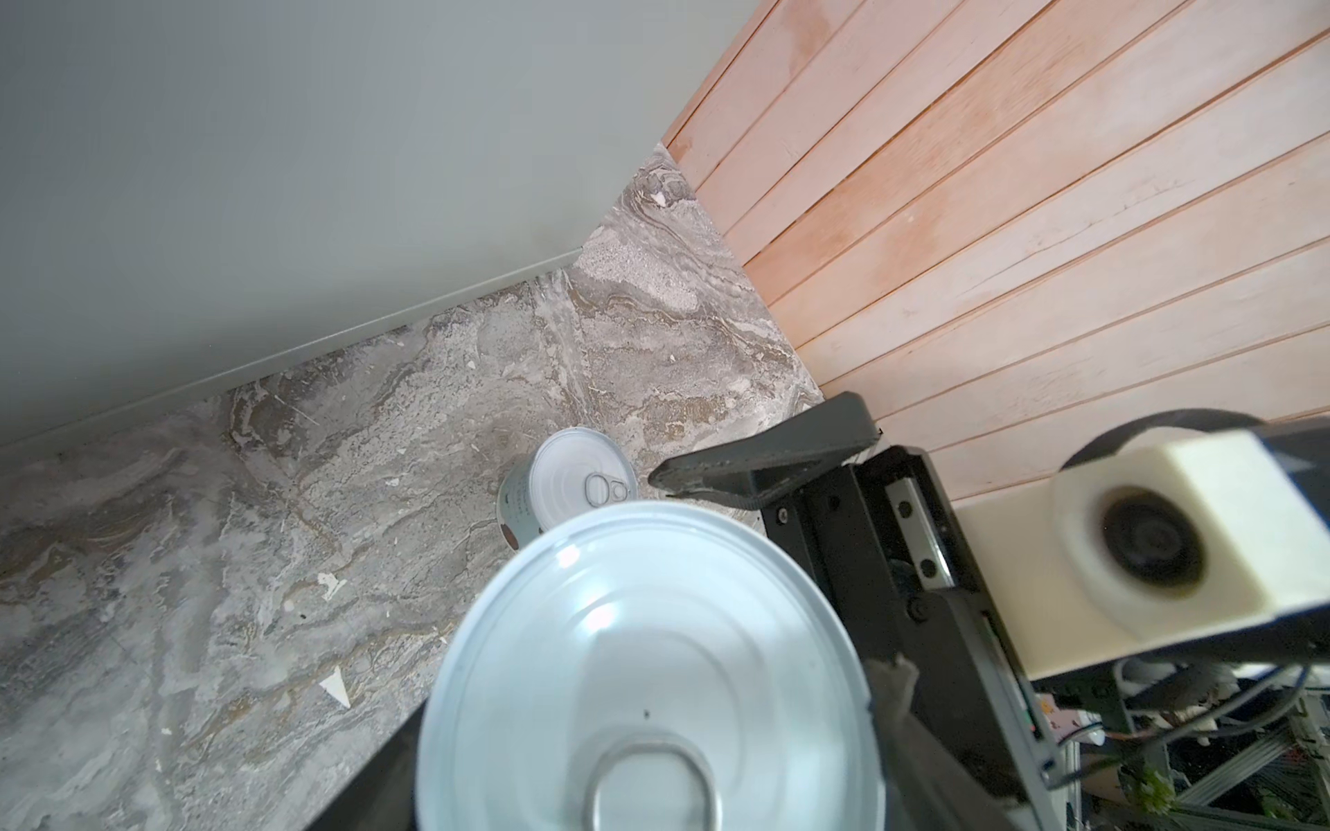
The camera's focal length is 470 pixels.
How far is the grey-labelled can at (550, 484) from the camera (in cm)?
31.1
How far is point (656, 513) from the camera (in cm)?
8.9
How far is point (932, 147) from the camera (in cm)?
49.8
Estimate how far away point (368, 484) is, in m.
0.276
